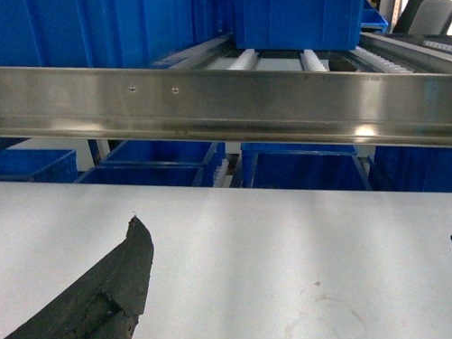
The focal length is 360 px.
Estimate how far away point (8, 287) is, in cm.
40.0
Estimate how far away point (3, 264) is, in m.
0.429
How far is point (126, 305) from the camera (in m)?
0.083
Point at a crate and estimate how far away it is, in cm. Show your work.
Location: (326, 25)
Edges: (234, 13), (361, 13)
Size in the image = 361 - 234 = 127 px
Physical size ≈ 31.6 cm
Depth = focal length × physical size / size in the image = 360 × 31.6 / 127 = 89.6 cm
